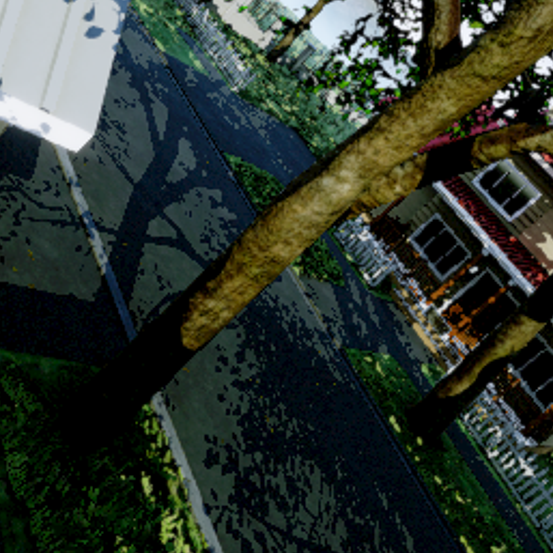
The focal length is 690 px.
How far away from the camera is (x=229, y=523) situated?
942cm

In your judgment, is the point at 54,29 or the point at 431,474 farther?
the point at 431,474

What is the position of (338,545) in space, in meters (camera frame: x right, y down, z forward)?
(0.89, 3.71, 11.02)

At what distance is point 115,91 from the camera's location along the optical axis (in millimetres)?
16399

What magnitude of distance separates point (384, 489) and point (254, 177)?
32.0 ft

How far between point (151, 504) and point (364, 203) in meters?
4.30

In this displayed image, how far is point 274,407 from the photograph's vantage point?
1219cm

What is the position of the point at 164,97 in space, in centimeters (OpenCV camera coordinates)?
(-323, -517, 1912)

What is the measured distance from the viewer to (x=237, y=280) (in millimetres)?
6627

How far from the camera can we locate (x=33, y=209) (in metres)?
10.3

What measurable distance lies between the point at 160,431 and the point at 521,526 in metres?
11.0

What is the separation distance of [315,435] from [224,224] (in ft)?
17.9

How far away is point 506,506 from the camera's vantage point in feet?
57.0

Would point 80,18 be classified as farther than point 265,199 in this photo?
No

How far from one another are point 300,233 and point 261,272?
0.55 metres

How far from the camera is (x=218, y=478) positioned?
9809 mm

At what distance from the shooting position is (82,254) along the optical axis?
10.7 metres

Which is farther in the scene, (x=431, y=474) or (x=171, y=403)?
(x=431, y=474)

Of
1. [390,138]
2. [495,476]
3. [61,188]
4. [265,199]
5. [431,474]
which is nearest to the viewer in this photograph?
[390,138]

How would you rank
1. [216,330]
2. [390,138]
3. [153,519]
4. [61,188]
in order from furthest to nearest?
[61,188] → [153,519] → [216,330] → [390,138]

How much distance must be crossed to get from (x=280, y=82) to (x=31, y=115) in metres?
30.6

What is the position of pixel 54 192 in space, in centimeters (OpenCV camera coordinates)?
(-363, -142, 1117)

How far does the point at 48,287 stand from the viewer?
940 centimetres
